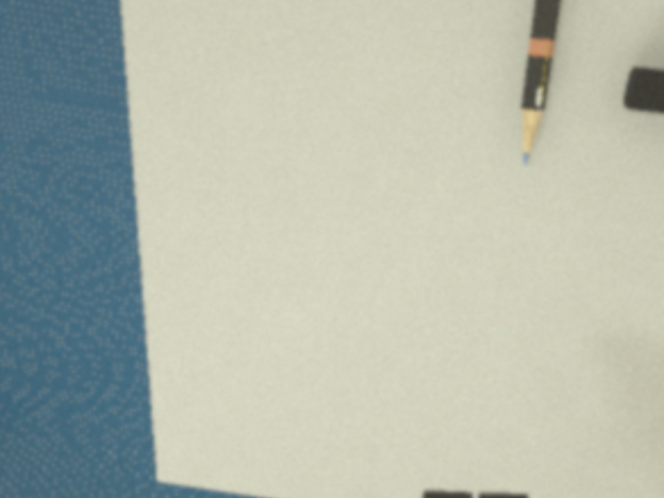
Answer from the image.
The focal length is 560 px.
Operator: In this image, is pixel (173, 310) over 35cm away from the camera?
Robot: No.
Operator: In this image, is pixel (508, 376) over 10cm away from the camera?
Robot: Yes.
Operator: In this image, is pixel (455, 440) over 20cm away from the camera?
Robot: Yes.
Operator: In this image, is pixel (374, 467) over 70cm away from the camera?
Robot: No.
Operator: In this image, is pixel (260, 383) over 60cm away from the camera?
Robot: No.
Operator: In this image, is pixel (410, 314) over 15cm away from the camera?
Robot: Yes.
